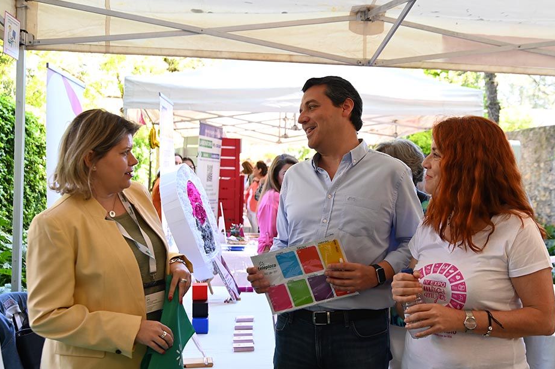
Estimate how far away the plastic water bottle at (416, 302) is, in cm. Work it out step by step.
Endpoints: (406, 268), (417, 337)
Real span ~ 21.0 cm
Span in the image = sqrt((417 - 406)**2 + (337 - 268)**2) = 70 px
Focal length ~ 550 px
Depth = focal length * real span / span in the image = 550 * 21.0 / 70 = 165.0 cm
